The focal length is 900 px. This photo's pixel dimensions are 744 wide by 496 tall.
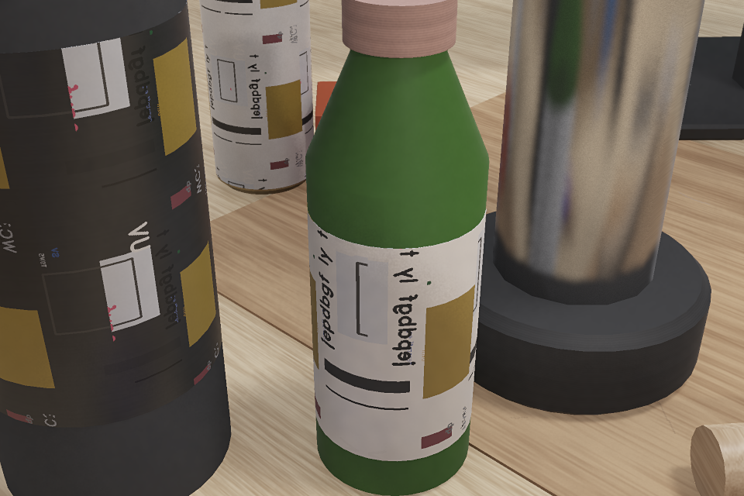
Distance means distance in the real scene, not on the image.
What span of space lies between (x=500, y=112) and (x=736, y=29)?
0.276 m

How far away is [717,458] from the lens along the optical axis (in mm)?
273

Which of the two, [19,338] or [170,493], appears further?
[170,493]

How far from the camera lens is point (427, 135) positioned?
0.762 feet

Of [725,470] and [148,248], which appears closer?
[148,248]

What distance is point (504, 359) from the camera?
1.033 ft

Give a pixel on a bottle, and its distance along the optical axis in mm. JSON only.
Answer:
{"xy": [395, 252], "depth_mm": 241}

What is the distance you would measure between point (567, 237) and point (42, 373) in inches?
6.76

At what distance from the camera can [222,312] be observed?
0.378m

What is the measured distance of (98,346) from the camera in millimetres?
246

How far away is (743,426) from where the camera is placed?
279 mm

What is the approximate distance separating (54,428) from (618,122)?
7.60 inches

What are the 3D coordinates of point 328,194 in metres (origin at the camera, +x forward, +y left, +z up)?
(0.242, 0.012, 0.014)

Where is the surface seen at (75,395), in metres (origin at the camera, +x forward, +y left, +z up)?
(0.252, 0.083, -0.041)

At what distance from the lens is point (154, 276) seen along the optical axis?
0.246 meters

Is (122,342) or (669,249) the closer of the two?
(122,342)

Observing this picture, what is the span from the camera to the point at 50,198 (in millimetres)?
221
